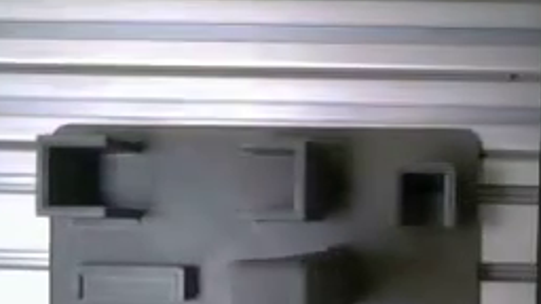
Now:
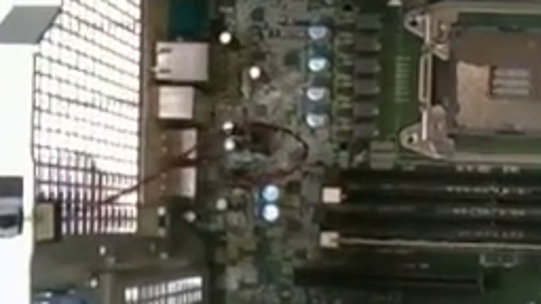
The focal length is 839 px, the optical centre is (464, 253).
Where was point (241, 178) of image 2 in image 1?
out of view
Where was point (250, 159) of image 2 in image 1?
out of view
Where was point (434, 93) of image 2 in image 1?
out of view
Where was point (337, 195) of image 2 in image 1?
out of view
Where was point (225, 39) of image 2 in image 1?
out of view
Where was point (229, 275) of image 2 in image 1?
out of view
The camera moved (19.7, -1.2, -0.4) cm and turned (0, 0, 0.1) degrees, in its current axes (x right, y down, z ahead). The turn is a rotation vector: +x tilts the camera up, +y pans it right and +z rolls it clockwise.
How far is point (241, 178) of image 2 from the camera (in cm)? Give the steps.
Same point in image 1: out of view, so can't triangulate
Depth: about 39.6 cm
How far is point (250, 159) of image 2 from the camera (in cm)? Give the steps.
Same point in image 1: out of view, so can't triangulate
Depth: about 39.9 cm
